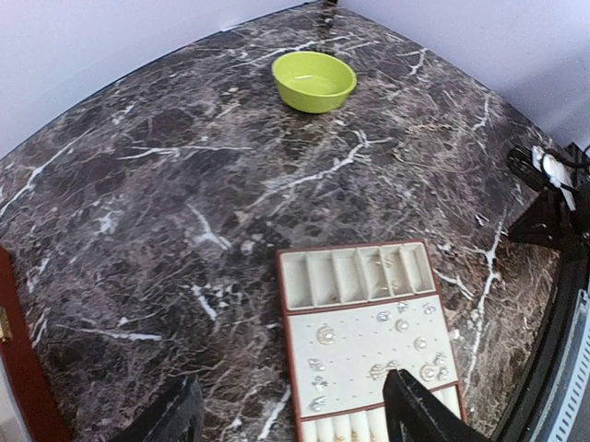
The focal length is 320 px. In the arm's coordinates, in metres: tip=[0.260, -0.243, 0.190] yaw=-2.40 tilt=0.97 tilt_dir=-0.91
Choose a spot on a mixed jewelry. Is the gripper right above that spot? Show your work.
Mixed jewelry: at (383, 317)
Going straight down, the gripper lands at: (269, 393)
Error right in the image: about 0.099 m
Error up in the image: about 0.064 m
Image right, in the arm's axes = (cos(yaw), sin(yaw)) = (cos(-2.40), sin(-2.40)) = (-0.737, -0.675)
Image up, in the arm's axes = (-sin(yaw), cos(yaw)) = (0.675, -0.737)
Move = error right * image right + error up * image up = 0.099 * (-0.737, -0.675) + 0.064 * (0.675, -0.737) = (-0.030, -0.114) m
Goal = tip + move = (0.260, -0.243) + (-0.030, -0.114) = (0.230, -0.357) m
Distance to move = sqrt((-0.030)^2 + (-0.114)^2) = 0.118 m
Lined up (within 0.02 m)? 0.118 >= 0.02, so no
